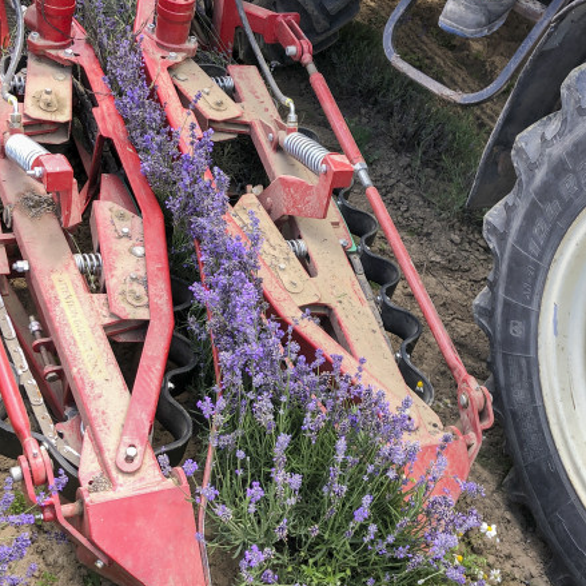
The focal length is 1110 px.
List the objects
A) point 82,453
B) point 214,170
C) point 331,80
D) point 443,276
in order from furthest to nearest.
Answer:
point 331,80
point 443,276
point 214,170
point 82,453

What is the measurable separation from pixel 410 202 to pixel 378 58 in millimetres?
719

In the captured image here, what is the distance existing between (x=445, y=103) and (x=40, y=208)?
1.98m

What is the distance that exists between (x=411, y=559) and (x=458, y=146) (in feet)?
6.64

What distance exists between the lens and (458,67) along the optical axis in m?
4.50

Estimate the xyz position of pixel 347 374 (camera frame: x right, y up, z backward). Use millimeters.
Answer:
(123, -183, -2501)

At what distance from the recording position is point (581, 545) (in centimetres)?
252

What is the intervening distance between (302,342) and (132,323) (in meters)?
0.40

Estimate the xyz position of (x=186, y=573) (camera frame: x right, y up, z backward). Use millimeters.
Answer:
(-211, -554, -2211)

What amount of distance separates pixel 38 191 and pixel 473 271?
4.98 ft

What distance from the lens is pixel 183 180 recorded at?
8.91 feet

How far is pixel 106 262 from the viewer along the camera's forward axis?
265 cm

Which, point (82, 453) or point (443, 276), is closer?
point (82, 453)

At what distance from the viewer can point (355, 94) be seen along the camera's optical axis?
170 inches

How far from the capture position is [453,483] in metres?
2.51

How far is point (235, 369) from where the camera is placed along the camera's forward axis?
7.86 feet

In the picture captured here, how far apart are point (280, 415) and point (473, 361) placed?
1037 millimetres

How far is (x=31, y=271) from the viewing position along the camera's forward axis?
2.61 meters

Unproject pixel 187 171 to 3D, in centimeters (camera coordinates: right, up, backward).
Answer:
(-26, 30, -273)

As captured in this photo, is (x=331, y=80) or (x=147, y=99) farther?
(x=331, y=80)

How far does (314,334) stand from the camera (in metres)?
2.58

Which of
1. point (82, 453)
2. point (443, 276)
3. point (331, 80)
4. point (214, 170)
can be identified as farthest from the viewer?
point (331, 80)
